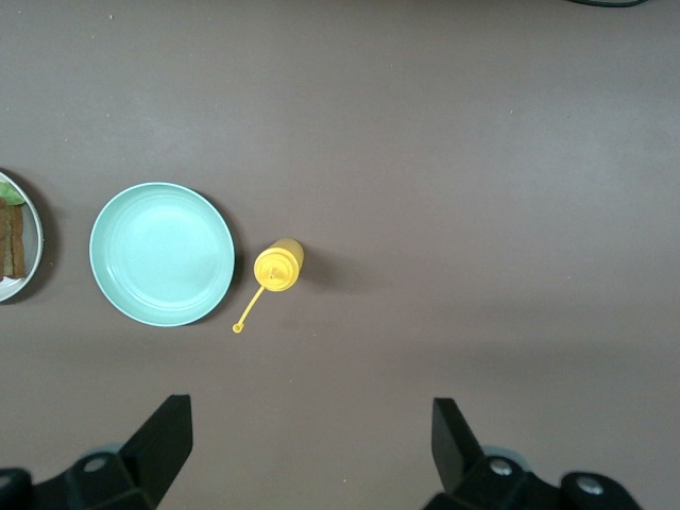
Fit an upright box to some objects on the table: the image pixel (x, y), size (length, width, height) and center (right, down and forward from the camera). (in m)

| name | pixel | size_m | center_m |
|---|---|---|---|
| yellow squeeze bottle | [277, 268] | [0.100, 0.044, 0.153] | [-0.074, 0.029, 0.507] |
| turquoise plate | [162, 254] | [0.193, 0.193, 0.022] | [-0.244, 0.000, 0.573] |

